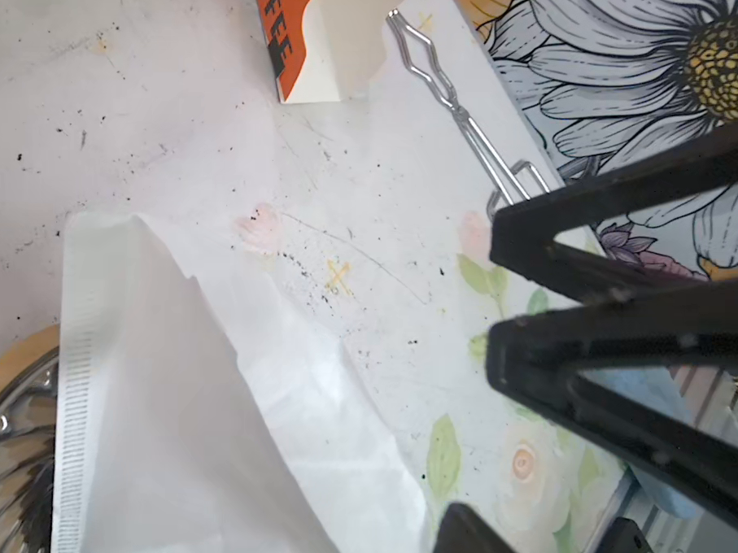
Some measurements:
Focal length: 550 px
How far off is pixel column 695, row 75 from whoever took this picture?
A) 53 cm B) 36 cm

A

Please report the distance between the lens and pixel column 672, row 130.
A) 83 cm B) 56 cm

B

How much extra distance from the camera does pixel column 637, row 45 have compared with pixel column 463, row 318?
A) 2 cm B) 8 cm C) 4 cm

B

